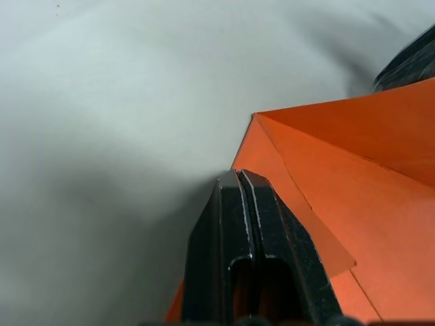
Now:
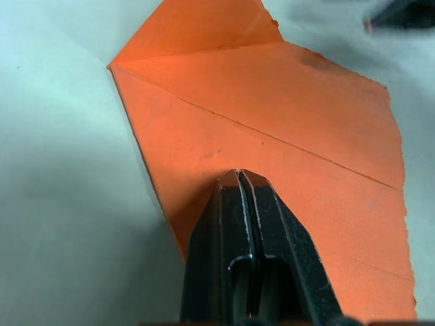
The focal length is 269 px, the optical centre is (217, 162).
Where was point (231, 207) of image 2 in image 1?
on the gripper
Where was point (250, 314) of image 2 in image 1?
on the gripper
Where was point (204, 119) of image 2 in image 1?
hidden
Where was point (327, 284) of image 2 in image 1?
on the gripper
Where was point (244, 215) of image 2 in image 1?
on the gripper
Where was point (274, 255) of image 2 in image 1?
on the gripper
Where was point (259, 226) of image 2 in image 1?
on the gripper
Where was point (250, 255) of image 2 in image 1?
on the gripper
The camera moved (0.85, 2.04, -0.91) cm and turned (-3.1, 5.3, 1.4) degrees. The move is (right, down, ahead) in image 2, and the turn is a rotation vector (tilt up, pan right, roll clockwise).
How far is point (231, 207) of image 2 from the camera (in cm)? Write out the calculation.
Same point in image 1: it moves with the camera, so can't triangulate
Depth ≈ 6.9 cm
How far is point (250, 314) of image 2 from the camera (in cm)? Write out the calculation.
Same point in image 1: it moves with the camera, so can't triangulate
Depth ≈ 6.2 cm
